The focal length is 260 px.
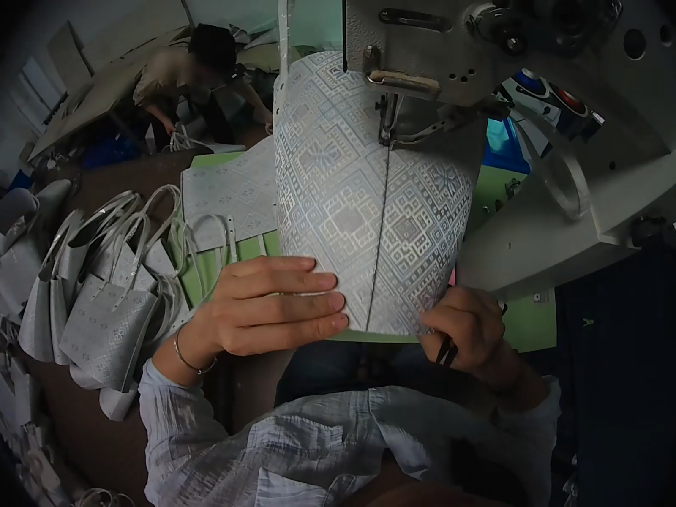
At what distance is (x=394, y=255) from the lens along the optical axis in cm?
19.2

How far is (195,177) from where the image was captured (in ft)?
2.247

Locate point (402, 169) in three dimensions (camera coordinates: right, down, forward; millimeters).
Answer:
(51, -67, 193)

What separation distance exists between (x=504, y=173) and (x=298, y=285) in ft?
2.712

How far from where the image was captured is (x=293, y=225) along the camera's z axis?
0.695 ft

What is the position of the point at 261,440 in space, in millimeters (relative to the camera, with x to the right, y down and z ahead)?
(-84, 201, 218)

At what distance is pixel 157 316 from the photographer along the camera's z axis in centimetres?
55.9

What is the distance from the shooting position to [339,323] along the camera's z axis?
0.612 ft

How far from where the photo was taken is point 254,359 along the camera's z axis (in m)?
1.372

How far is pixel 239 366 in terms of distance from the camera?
51.79 inches

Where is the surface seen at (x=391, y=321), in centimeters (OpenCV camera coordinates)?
(4.1, 5.2, 19.3)

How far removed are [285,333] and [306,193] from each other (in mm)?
111

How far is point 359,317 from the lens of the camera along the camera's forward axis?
192 mm

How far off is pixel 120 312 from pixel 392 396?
26.35 inches

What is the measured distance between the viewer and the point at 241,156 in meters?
0.740

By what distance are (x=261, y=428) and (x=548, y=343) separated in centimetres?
79.7

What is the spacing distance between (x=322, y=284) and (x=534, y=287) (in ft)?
2.418

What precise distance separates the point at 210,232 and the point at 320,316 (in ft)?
1.984
